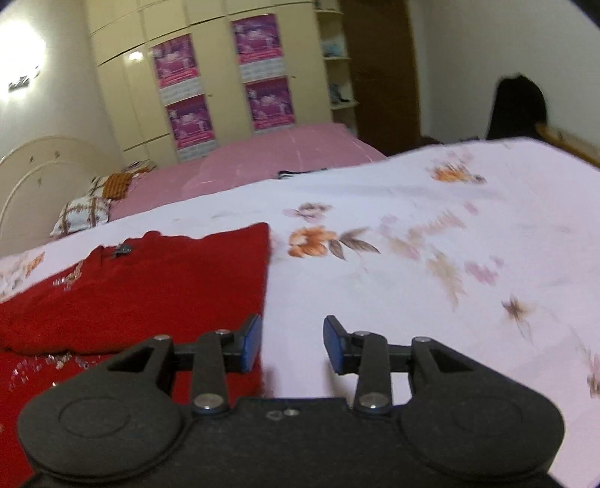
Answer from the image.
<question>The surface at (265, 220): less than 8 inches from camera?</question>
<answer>No</answer>
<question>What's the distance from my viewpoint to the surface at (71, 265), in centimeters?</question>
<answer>Roughly 39.2 centimeters</answer>
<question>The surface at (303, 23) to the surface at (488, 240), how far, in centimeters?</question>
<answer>Roughly 258.9 centimeters</answer>
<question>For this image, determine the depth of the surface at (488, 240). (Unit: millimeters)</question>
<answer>Roughly 251 millimeters</answer>
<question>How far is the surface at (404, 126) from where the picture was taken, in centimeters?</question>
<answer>Roughly 295.9 centimeters</answer>
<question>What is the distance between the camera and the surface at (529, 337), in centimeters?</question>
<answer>Roughly 15.9 centimeters</answer>
